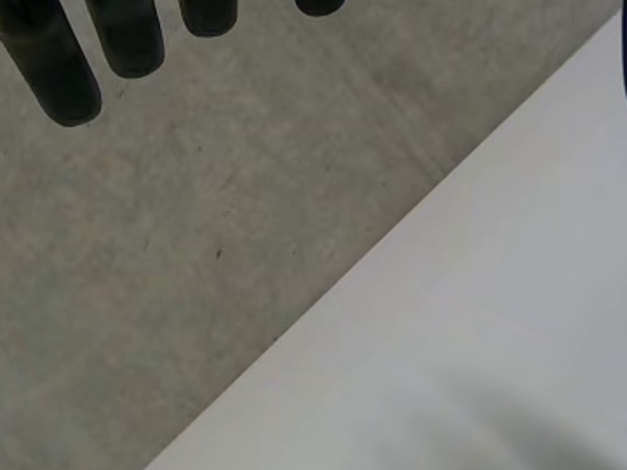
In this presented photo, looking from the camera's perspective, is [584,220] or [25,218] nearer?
[584,220]

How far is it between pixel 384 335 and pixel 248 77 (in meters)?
0.270

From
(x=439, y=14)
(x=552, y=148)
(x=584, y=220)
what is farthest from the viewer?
(x=439, y=14)

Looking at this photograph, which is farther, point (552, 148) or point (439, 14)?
point (439, 14)

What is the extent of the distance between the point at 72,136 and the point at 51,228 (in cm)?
8.3

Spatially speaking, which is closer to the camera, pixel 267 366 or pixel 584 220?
pixel 584 220

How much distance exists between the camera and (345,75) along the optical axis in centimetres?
65.0

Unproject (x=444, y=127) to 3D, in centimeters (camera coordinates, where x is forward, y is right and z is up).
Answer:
(67.7, 13.0, 10.5)

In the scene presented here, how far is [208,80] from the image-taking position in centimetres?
62.3

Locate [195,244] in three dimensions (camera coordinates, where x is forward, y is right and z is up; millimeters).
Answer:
(638, -108, -9)

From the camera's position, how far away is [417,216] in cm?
65.3

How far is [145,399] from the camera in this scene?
64.4cm

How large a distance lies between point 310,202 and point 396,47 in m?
0.168

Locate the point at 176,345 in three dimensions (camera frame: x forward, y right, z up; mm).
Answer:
(645, -128, -105)

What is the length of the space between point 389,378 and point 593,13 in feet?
1.508

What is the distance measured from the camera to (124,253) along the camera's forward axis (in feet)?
2.051

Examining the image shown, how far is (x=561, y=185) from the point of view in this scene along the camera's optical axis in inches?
19.37

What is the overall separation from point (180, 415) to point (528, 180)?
386mm

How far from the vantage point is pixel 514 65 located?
685 mm

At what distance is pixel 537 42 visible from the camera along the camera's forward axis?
687 millimetres

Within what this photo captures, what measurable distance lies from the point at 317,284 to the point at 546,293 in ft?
0.952

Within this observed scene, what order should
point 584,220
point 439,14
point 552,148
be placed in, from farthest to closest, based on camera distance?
point 439,14 > point 552,148 > point 584,220

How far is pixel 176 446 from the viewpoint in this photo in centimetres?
63.7
